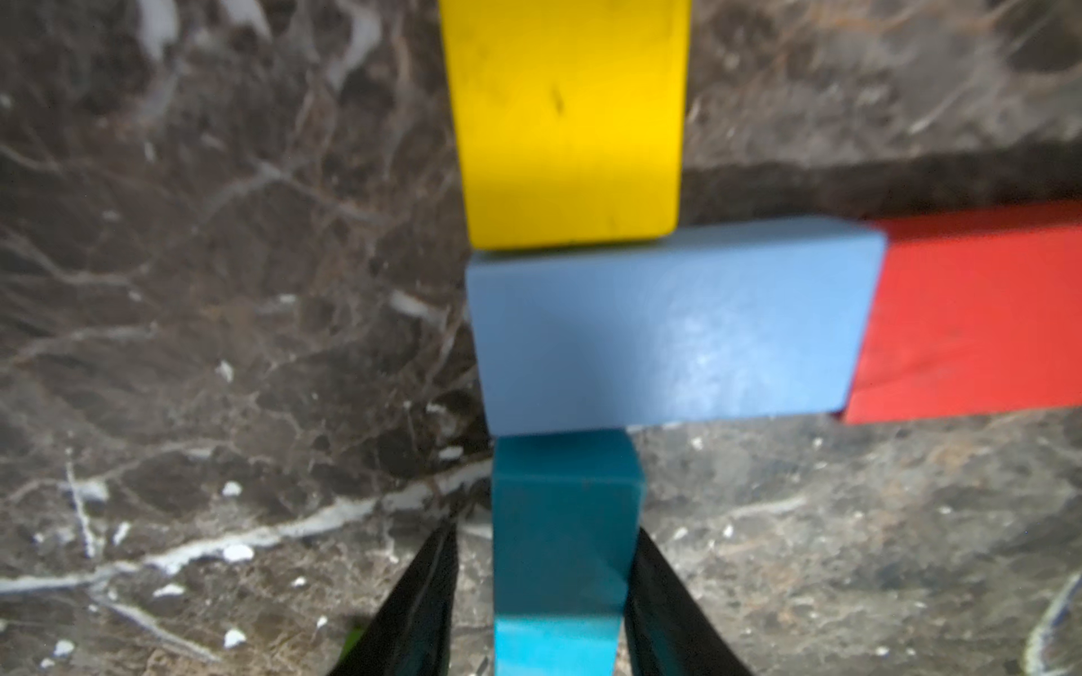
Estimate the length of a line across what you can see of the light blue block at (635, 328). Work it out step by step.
Real size ~ 5.8 cm
Edges: (475, 341), (869, 310)
Size in pixels = sqrt((869 - 475)**2 + (341 - 310)**2) = 395 px
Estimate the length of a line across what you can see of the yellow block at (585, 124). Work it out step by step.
Real size ~ 2.9 cm
Edges: (455, 124), (682, 124)
Size in pixels = 682 - 455 = 227 px
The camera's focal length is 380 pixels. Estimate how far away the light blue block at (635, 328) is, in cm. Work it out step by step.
Depth = focal length * real size / size in pixels = 380 * 5.8 / 395 = 5.6 cm
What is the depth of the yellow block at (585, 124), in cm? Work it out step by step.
Depth = focal length * real size / size in pixels = 380 * 2.9 / 227 = 4.9 cm
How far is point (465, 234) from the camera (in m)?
0.07
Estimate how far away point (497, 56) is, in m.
0.04
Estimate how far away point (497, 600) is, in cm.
7.8
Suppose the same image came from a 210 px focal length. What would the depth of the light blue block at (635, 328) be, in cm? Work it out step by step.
Depth = focal length * real size / size in pixels = 210 * 5.8 / 395 = 3.1 cm
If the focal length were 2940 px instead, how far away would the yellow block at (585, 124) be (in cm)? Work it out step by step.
Depth = focal length * real size / size in pixels = 2940 * 2.9 / 227 = 37.6 cm
